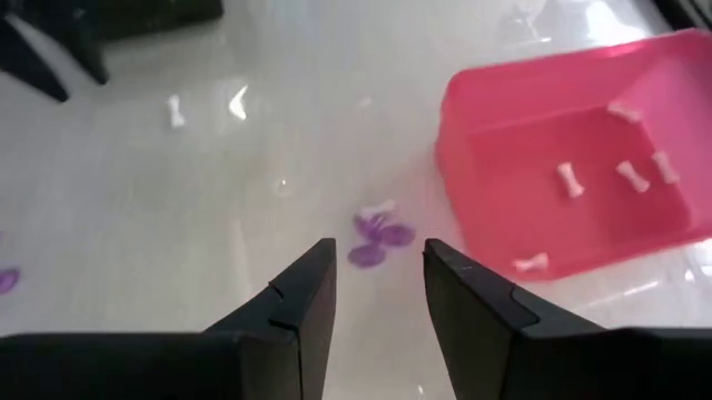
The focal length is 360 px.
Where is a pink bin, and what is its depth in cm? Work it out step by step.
Location: (679, 232)
Edges: (566, 54), (603, 266)
Size in the image = sqrt((603 - 566)^2 + (266 - 54)^2) = 215 px
Actual size: about 14.0 cm
Depth = focal length * actual size / size in the image = 360 * 14.0 / 215 = 23.4 cm
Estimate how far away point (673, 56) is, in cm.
24.2
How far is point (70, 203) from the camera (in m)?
0.249
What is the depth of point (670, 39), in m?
0.232
